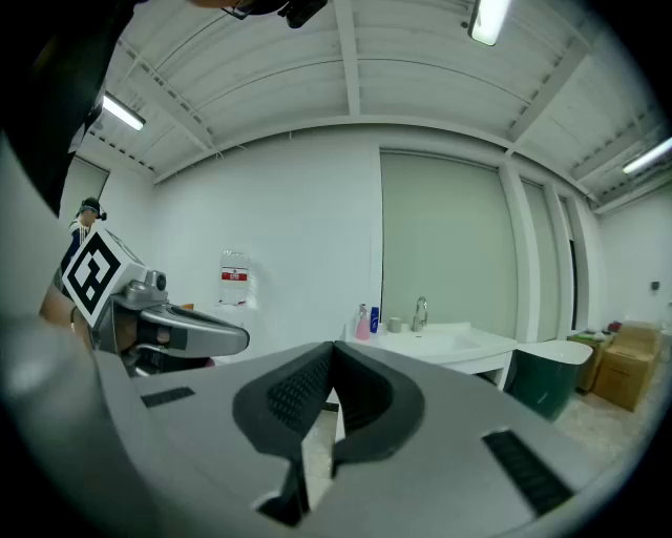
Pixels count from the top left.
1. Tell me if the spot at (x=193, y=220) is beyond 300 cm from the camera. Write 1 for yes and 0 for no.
0
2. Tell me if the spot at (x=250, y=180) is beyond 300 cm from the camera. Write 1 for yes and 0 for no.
0
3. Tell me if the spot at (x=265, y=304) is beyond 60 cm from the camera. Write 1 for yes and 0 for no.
1
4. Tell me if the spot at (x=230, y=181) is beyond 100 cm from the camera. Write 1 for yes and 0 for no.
1
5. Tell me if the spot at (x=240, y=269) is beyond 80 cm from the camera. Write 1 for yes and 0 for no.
1
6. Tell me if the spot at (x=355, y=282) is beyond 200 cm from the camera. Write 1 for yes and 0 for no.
0
